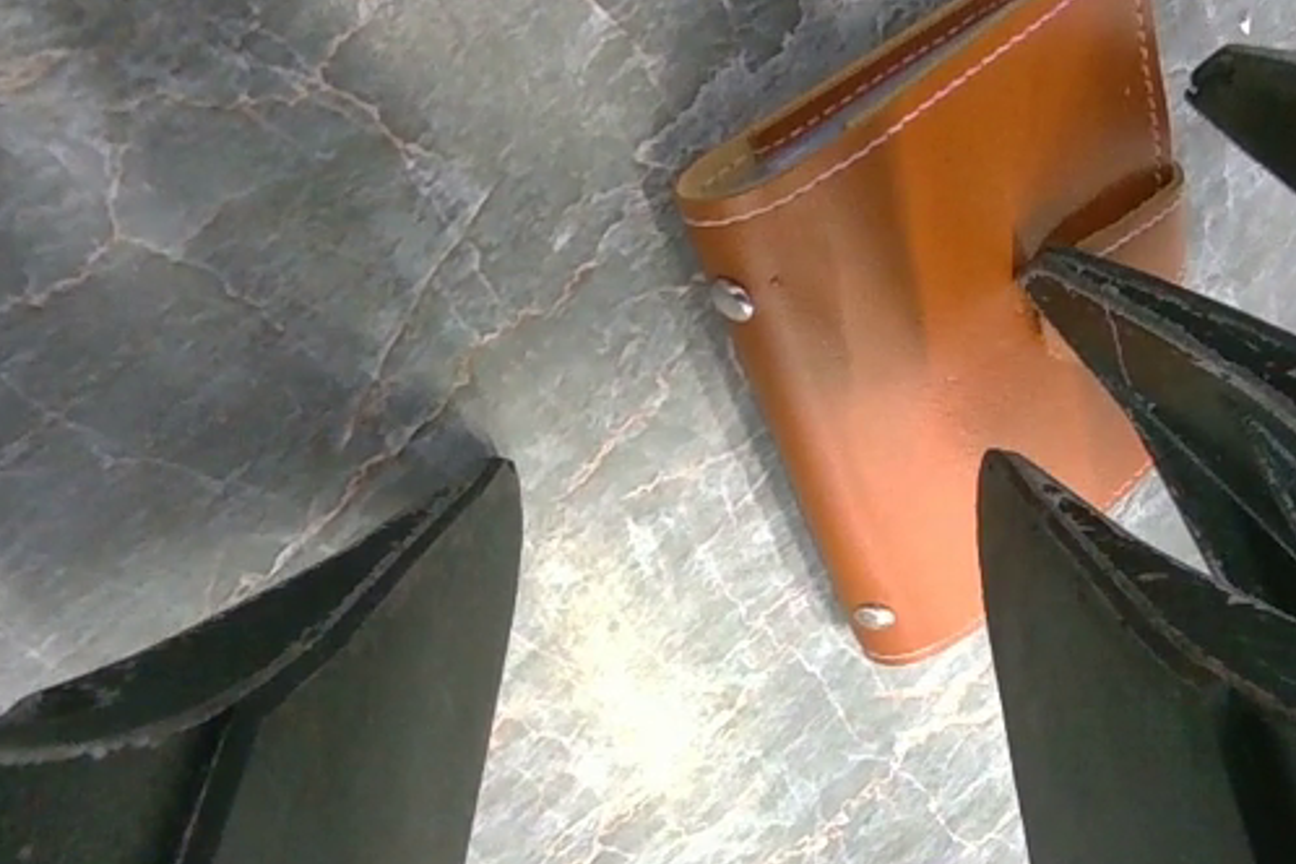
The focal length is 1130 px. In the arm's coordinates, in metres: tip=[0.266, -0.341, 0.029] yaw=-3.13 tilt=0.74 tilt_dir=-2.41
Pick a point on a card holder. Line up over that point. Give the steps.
Card holder: pixel (972, 149)
Going straight down, the gripper lands at: (664, 415)
Error right in the picture ≈ 0.040 m
Error up in the picture ≈ 0.038 m
Picture right, in the arm's axes = (cos(yaw), sin(yaw)) = (cos(-3.13), sin(-3.13)) = (-1.000, -0.012)
Picture up, in the arm's axes = (-sin(yaw), cos(yaw)) = (0.012, -1.000)
Move = error right × picture right + error up × picture up = 0.040 × (-1.000, -0.012) + 0.038 × (0.012, -1.000) = (-0.040, -0.038) m
Goal = tip + move = (0.266, -0.341) + (-0.040, -0.038) = (0.226, -0.379) m
Length of the move = √((-0.040)² + (-0.038)²) = 0.055 m
Already lined up (within 0.02 m)? 0.055 ≥ 0.02, so no
